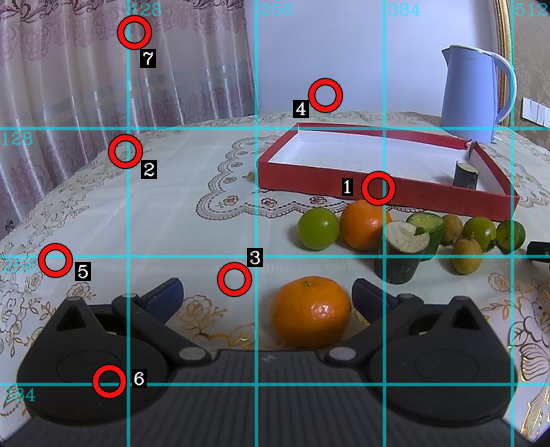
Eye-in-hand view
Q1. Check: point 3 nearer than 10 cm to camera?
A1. No.

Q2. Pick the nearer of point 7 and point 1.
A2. Point 1.

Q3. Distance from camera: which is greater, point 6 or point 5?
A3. Point 5.

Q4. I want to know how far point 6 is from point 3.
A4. 14 cm.

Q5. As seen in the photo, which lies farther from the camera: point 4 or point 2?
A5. Point 4.

